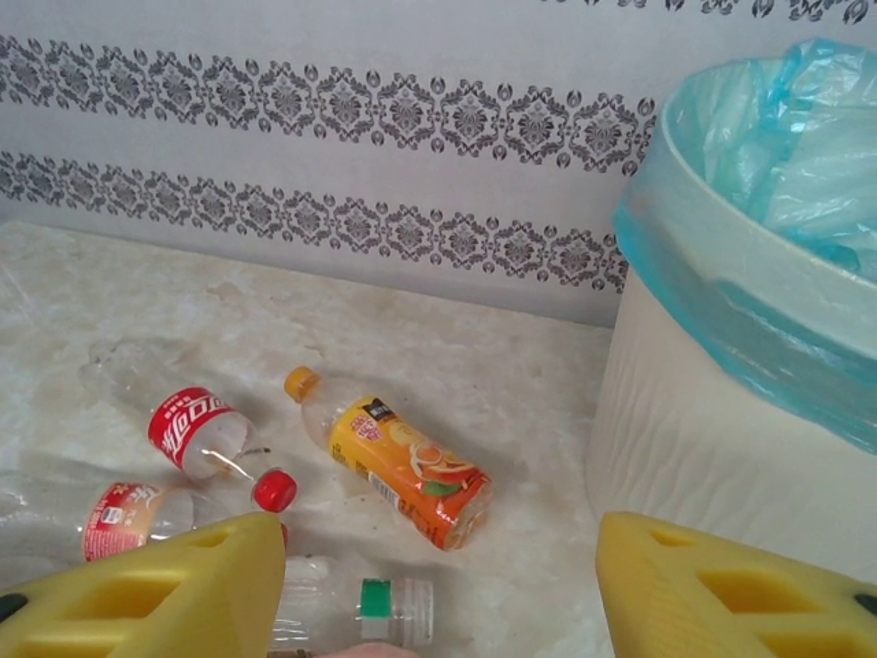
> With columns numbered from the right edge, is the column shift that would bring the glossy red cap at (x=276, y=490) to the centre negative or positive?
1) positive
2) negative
2)
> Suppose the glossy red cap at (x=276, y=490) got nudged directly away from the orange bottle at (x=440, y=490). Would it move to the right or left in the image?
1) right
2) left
2)
